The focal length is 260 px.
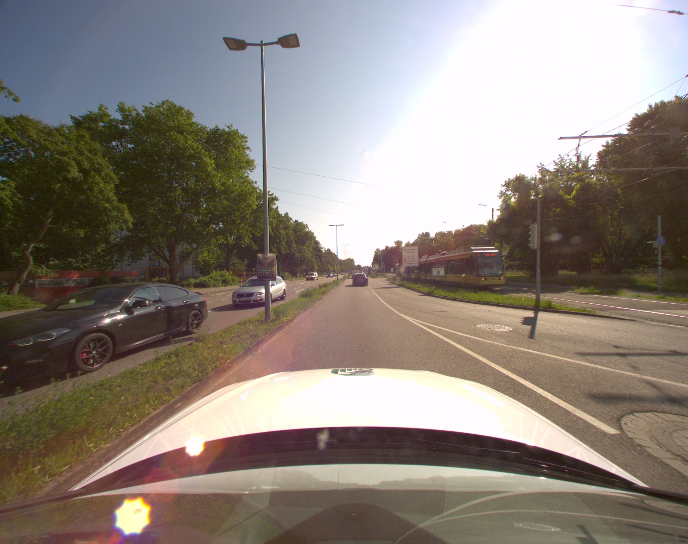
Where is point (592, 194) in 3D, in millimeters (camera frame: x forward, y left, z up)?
(27496, -26037, 7986)

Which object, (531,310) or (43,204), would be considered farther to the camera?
(43,204)

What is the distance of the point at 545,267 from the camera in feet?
110

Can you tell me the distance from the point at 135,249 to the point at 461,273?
34022mm

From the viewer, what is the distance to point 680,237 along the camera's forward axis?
27.8 m

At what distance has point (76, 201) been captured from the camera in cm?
1694

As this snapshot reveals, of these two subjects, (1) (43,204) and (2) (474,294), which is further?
(1) (43,204)

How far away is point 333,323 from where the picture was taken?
24.9 feet

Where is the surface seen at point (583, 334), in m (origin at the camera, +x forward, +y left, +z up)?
(5.96, -5.42, -1.46)

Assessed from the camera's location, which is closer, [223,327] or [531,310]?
[223,327]

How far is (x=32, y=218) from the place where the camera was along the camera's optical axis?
15.7m

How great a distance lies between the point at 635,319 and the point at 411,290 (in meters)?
14.1

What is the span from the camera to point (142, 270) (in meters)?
57.0

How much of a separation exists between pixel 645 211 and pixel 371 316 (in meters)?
36.7

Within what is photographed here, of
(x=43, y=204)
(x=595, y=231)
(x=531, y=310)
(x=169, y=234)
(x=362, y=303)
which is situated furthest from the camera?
(x=595, y=231)

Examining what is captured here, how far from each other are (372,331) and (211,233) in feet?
107

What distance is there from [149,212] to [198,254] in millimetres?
15763

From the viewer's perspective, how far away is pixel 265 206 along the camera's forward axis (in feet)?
26.4

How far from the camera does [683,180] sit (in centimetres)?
2765

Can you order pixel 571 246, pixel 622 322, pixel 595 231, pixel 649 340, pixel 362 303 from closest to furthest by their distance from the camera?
pixel 649 340, pixel 622 322, pixel 362 303, pixel 595 231, pixel 571 246

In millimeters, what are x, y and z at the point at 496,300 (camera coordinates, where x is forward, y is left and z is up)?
(11925, -6844, -1357)

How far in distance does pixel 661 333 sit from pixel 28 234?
1120 inches

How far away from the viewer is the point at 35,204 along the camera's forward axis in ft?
51.0
